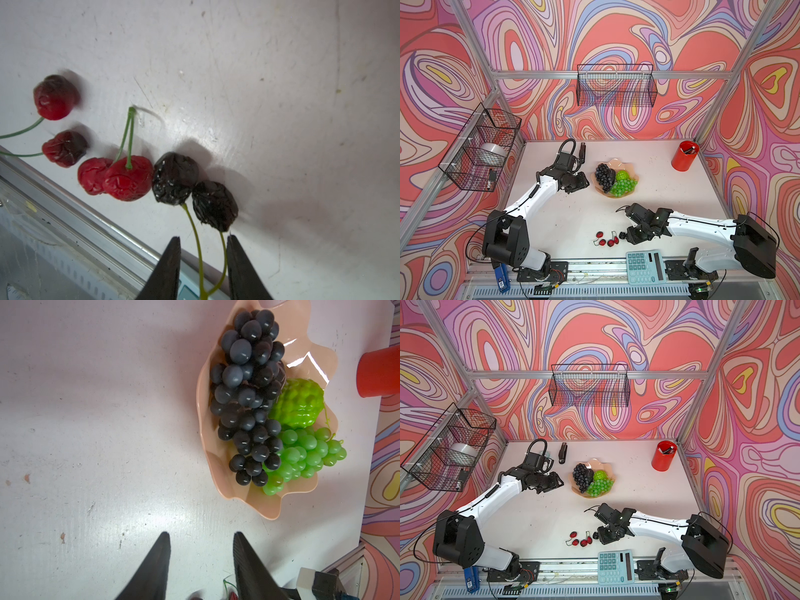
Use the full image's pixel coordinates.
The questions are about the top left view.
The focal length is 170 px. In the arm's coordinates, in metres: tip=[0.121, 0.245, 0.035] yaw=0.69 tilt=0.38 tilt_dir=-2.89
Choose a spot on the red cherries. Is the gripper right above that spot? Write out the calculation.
Red cherries: pixel (126, 179)
Where the gripper would land: (214, 215)
Error right in the image ≈ -0.050 m
Error up in the image ≈ 0.029 m
Image right, in the arm's axes = (cos(yaw), sin(yaw)) = (cos(0.69), sin(0.69)) = (0.771, 0.637)
Image up, in the arm's axes = (-sin(yaw), cos(yaw)) = (-0.637, 0.771)
Move = error right × image right + error up × image up = -0.050 × (0.771, 0.637) + 0.029 × (-0.637, 0.771) = (-0.057, -0.009) m
New position = tip + move = (0.121, 0.245) + (-0.057, -0.009) = (0.064, 0.236) m
Length of the move = √((-0.057)² + (-0.009)²) = 0.058 m
Lined up (within 0.02 m)? 0.058 ≥ 0.02, so no
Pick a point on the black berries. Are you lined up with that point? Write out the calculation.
Black berries: pixel (174, 179)
Where the gripper would land: (214, 215)
Error right in the image ≈ -0.016 m
Error up in the image ≈ 0.035 m
Image right, in the arm's axes = (cos(yaw), sin(yaw)) = (cos(0.69), sin(0.69)) = (0.771, 0.637)
Image up, in the arm's axes = (-sin(yaw), cos(yaw)) = (-0.637, 0.771)
Move = error right × image right + error up × image up = -0.016 × (0.771, 0.637) + 0.035 × (-0.637, 0.771) = (-0.035, 0.017) m
New position = tip + move = (0.121, 0.245) + (-0.035, 0.017) = (0.086, 0.262) m
Length of the move = √((-0.035)² + 0.017²) = 0.039 m
Lined up (within 0.02 m)? 0.039 ≥ 0.02, so no
